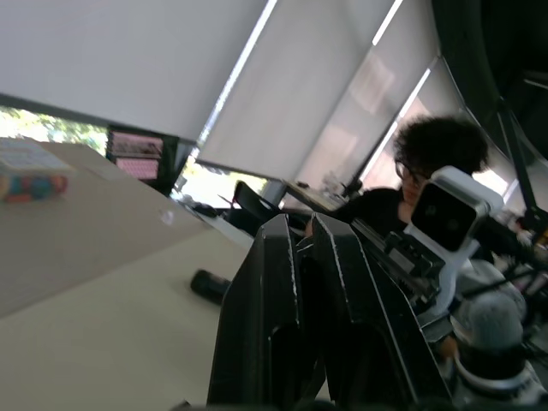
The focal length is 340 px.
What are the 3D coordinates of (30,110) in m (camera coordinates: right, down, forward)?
(-0.551, -0.215, 0.754)

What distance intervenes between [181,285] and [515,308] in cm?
40.0

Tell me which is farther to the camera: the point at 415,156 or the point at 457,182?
the point at 415,156

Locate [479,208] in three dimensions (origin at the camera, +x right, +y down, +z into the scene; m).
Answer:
(0.133, 0.002, 0.213)

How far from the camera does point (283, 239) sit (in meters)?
0.07

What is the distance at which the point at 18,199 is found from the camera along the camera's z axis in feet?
1.47

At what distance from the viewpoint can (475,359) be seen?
307 millimetres

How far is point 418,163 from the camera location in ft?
2.77

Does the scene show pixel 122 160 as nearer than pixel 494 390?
No

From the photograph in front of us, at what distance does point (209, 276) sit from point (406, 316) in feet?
1.53

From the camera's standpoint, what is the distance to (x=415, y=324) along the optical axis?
0.06m

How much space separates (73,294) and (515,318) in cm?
43.7

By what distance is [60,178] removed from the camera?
49.9 centimetres

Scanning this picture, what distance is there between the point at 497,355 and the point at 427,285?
0.15m

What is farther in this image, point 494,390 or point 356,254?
point 494,390

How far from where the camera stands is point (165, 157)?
107.6 cm

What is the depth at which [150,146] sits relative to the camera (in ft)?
3.30

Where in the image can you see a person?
(403, 200)
